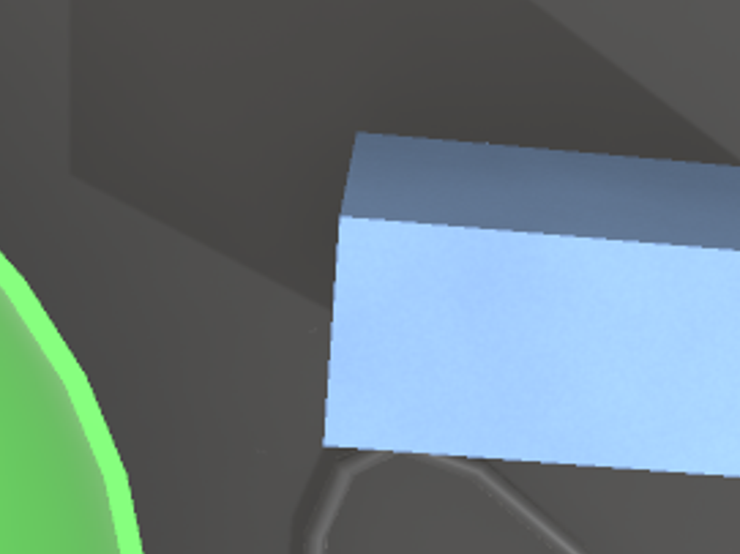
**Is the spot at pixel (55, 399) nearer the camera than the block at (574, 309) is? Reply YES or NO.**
NO.

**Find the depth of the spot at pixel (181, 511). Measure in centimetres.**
That's 22.4 centimetres.

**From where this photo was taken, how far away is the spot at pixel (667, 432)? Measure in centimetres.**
Estimated at 16.6 centimetres.

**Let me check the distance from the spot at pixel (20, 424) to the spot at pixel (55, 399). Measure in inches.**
Roughly 0.7 inches in a straight line.

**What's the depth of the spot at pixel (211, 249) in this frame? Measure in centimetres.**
20.9 centimetres from the camera.

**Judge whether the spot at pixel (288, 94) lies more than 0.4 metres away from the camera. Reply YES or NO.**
NO.

